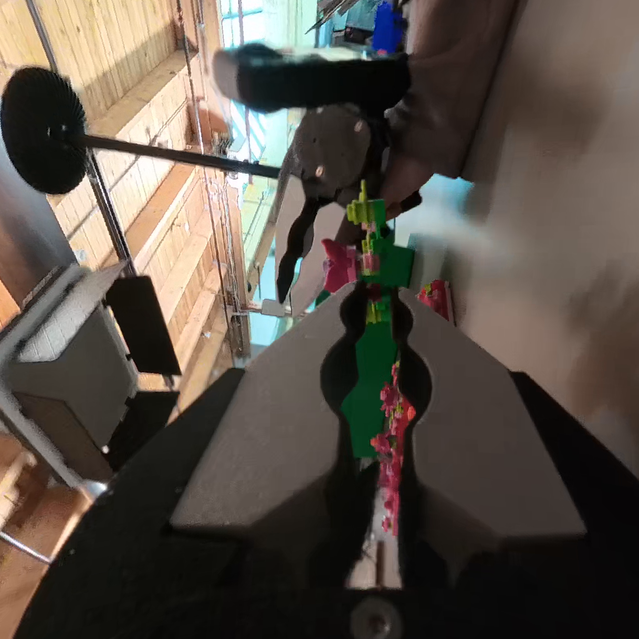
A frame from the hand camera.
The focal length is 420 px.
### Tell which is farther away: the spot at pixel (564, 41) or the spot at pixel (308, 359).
spot at pixel (564, 41)

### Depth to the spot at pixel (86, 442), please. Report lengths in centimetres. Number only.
55

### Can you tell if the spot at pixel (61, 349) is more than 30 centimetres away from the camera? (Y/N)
Y

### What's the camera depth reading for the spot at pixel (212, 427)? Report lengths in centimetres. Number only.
8

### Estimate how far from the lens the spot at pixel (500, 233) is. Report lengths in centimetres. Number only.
21

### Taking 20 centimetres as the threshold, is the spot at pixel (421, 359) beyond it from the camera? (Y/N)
N

